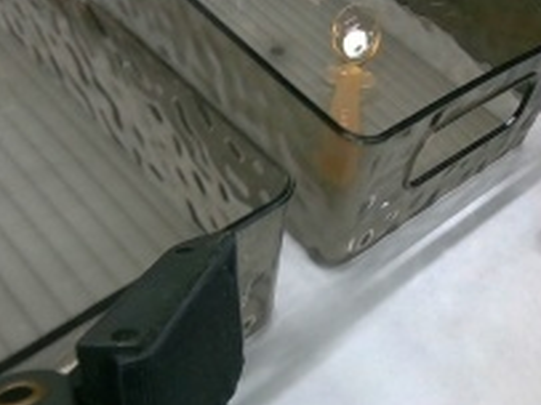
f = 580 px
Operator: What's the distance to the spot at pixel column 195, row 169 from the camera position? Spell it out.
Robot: Nine inches
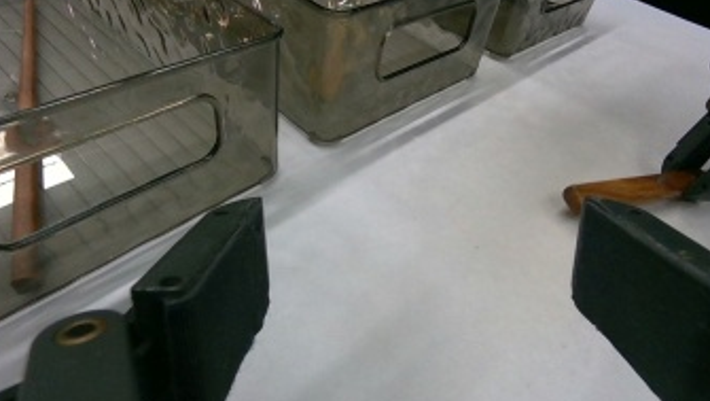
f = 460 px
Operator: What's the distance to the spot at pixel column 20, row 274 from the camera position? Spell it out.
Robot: Six inches
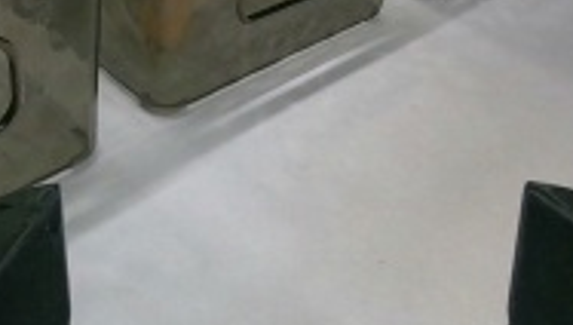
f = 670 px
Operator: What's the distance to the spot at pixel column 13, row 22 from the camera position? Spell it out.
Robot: Seven inches
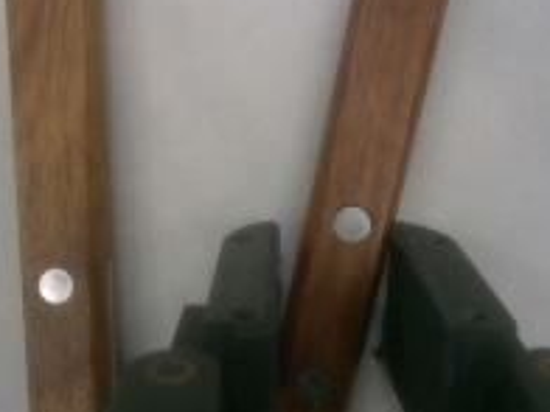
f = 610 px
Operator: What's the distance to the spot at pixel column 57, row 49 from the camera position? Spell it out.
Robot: Four inches
